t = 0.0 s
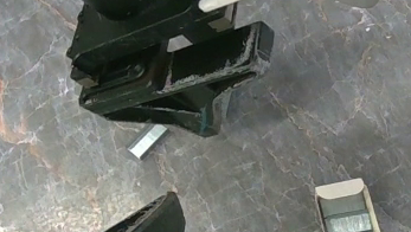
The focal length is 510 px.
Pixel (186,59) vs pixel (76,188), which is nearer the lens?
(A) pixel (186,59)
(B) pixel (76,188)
A
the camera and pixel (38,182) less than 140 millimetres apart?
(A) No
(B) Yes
A
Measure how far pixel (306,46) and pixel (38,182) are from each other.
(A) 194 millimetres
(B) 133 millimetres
A
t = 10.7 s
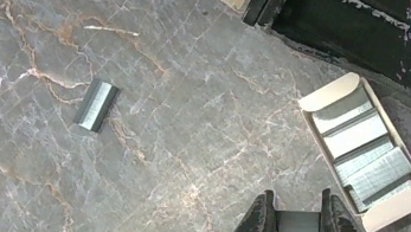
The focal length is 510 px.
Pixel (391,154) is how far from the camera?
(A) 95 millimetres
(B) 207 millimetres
B
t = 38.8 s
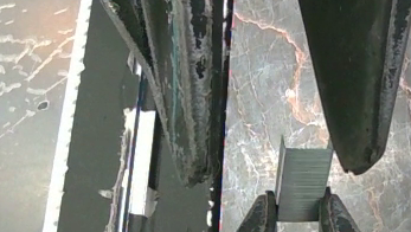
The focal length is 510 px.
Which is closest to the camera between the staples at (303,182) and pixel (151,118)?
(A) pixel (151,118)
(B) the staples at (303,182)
B
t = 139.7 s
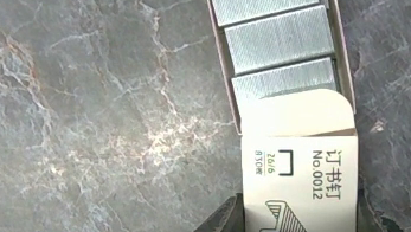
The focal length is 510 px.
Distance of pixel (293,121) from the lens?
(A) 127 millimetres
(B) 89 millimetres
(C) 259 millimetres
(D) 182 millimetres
A
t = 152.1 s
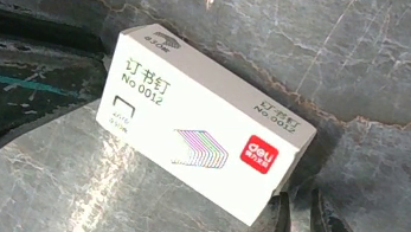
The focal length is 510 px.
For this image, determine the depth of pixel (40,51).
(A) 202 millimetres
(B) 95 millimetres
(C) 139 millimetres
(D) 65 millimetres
C
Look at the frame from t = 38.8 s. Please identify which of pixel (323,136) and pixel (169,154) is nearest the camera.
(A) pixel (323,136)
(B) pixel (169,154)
A
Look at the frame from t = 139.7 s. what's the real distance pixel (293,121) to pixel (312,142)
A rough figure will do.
7 millimetres
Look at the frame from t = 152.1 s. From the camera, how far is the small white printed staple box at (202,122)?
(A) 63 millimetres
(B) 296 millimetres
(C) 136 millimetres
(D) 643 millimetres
C
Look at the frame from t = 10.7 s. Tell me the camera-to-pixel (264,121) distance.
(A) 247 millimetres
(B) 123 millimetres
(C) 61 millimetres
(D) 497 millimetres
A
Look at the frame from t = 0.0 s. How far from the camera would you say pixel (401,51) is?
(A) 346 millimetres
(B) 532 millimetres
A
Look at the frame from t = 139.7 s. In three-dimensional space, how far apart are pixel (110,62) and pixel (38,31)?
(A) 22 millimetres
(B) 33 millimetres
A
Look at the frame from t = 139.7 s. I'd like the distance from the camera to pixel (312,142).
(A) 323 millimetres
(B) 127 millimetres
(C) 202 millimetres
B
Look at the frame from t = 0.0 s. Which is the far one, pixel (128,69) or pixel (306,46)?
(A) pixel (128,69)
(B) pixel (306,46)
B
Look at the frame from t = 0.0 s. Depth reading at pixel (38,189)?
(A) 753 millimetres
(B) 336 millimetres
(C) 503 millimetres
B
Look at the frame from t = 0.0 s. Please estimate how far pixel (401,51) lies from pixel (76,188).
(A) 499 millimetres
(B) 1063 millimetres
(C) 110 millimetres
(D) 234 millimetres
D
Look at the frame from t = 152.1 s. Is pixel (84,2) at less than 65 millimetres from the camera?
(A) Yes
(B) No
B
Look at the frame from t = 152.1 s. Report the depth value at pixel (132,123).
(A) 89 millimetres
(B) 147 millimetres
B
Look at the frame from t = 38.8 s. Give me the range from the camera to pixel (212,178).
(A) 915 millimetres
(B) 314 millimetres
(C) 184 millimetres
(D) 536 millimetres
B
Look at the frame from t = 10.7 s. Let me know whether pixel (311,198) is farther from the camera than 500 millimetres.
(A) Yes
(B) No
B
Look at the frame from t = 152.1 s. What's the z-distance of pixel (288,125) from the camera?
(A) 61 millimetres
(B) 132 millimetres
B
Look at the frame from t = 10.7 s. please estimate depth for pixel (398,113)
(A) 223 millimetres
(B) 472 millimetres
A
